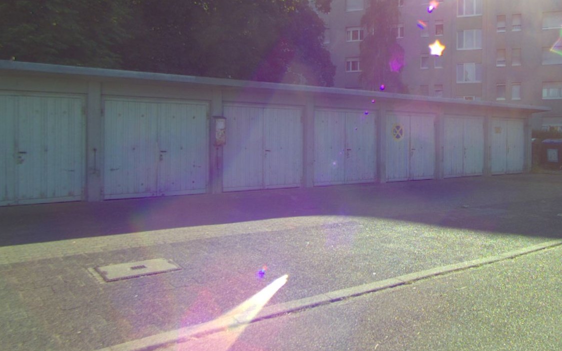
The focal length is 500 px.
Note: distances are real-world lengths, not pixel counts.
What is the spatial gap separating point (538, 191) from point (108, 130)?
1111 cm

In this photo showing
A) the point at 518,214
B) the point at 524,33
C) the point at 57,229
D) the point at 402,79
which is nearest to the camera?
the point at 57,229

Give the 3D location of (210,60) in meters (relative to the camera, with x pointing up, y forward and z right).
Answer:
(5.75, 25.98, -3.56)

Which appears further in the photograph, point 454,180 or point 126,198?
point 454,180

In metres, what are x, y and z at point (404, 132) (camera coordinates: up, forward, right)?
(1.40, 16.50, 4.22)

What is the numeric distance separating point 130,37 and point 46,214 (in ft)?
52.2

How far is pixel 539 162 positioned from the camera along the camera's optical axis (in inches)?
793

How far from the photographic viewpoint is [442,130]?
17104 millimetres

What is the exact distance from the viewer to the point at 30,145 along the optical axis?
11034mm

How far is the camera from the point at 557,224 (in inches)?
335

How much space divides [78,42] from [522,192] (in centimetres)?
1676

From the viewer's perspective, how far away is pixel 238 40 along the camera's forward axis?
88.9ft

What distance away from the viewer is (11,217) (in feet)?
32.0

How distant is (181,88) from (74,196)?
3276 mm

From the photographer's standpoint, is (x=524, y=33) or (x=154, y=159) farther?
(x=524, y=33)

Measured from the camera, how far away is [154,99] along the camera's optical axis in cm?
1221

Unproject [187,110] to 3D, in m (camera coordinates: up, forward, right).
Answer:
(1.56, 12.62, -2.28)

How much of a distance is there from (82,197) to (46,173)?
855 mm

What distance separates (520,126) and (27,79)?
57.8ft

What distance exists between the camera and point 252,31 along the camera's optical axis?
31.3m

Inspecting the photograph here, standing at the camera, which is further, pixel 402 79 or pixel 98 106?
pixel 402 79

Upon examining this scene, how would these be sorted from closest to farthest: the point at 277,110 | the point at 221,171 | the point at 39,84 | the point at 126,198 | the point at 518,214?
the point at 518,214
the point at 39,84
the point at 126,198
the point at 221,171
the point at 277,110

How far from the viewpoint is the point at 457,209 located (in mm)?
9867
